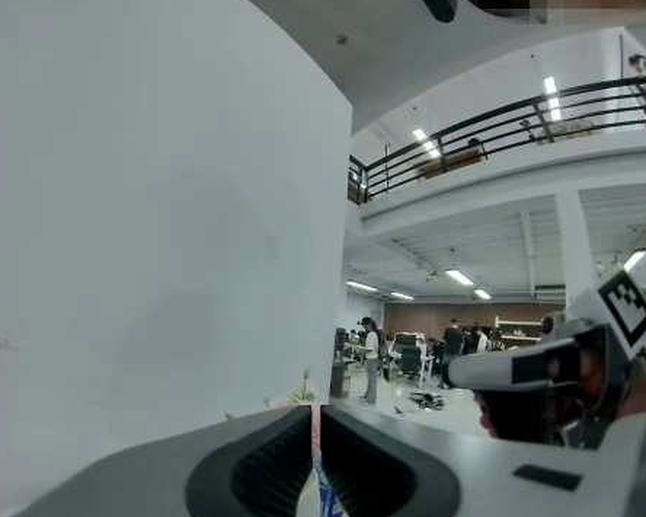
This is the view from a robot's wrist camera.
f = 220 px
Say whether the point at (466, 294) is located less than 2 m from the camera that shot this. Answer yes or no. no
Give me the depth of the point at (144, 176). [metres] No need to be exact. From where the picture was taken, the point at (144, 176) is about 0.4 m away.
distance camera the point at (188, 140)
[metres] No need to be exact. Relative to the camera, the point at (188, 140) sits at a depth of 0.4 m.
how far away is the point at (460, 112) from the camera in this shot
[metres] No need to be exact. The distance from the camera to the point at (460, 112) is 4.4 m.
